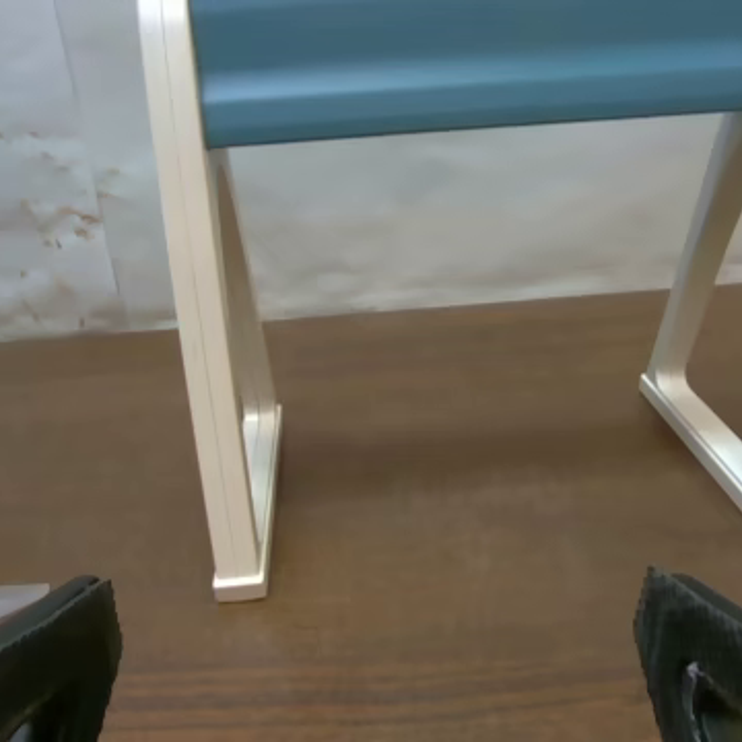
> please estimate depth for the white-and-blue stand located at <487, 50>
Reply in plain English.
The camera is 29.1 cm from the white-and-blue stand located at <487, 50>.
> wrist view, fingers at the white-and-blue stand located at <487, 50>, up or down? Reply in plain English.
Shift up.
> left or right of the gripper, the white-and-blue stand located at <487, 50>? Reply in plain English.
Right.
